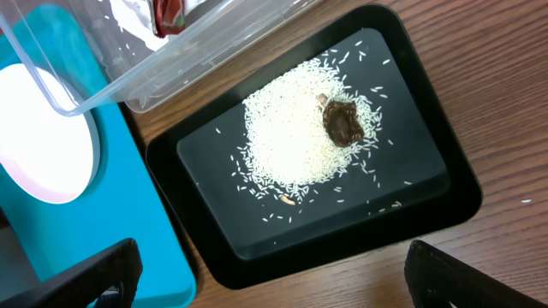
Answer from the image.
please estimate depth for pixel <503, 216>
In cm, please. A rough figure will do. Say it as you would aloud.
Twenty-four centimetres.

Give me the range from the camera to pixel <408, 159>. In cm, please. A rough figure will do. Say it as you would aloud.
Twenty-six centimetres.

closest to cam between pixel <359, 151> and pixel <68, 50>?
Pixel <359, 151>.

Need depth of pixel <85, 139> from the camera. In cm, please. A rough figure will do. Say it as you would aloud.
Thirty-six centimetres.

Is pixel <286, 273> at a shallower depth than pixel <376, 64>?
No.

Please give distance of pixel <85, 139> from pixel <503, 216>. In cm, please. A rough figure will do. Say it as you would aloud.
Forty-seven centimetres.

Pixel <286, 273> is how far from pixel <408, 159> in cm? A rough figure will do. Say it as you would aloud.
Seventeen centimetres.

